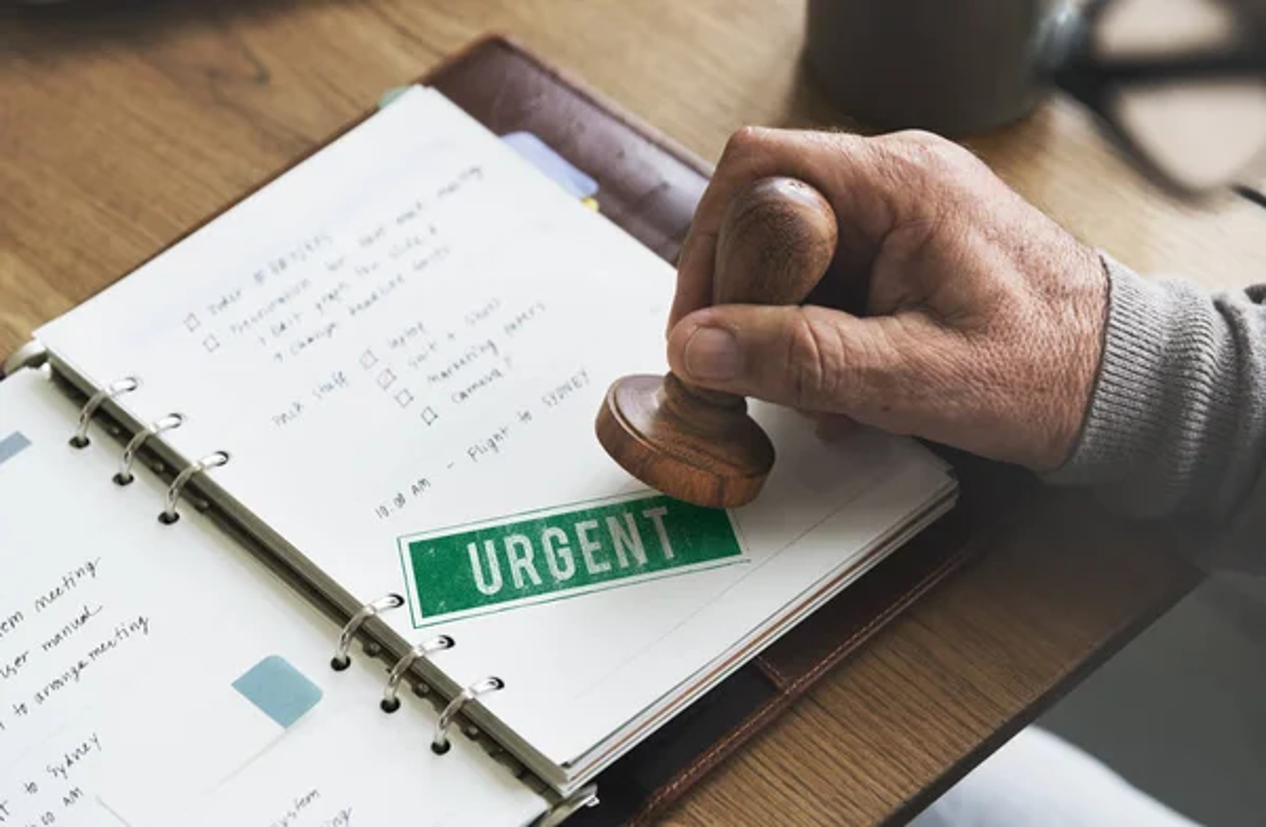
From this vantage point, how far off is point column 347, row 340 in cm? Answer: Roughly 62.6 cm from the viewpoint.
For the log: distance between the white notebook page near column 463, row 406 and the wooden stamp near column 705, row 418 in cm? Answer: That's roughly 6.4 cm.
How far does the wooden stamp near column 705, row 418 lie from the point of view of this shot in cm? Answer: The wooden stamp near column 705, row 418 sits about 59.3 cm away.
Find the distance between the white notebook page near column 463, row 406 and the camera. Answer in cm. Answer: About 61.3 cm.
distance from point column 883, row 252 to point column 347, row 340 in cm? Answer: About 13.9 cm.
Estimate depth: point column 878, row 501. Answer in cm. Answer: Roughly 60.1 cm.
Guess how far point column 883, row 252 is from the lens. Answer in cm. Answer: It's roughly 60.9 cm from the lens.
